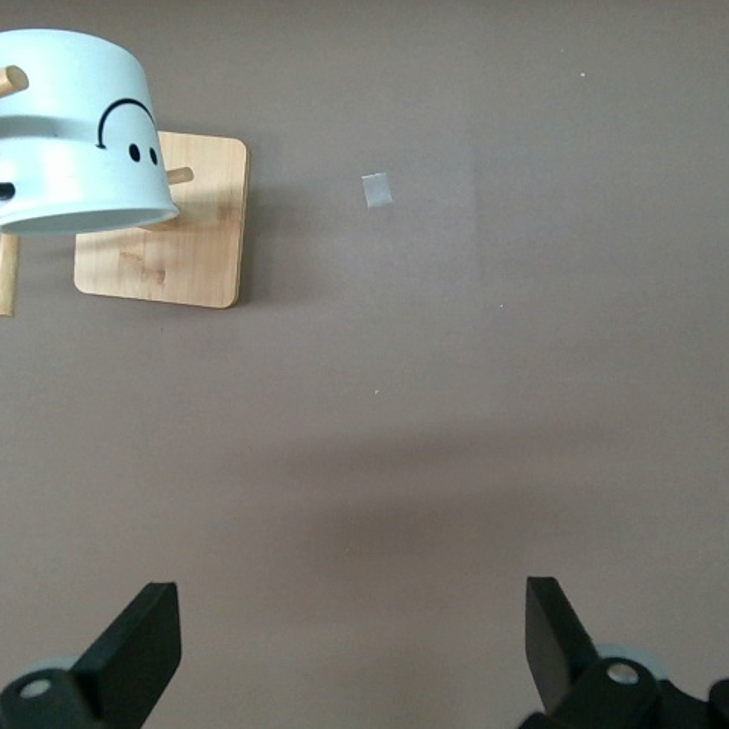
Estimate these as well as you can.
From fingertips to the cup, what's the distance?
The fingertips are 25.9cm from the cup.
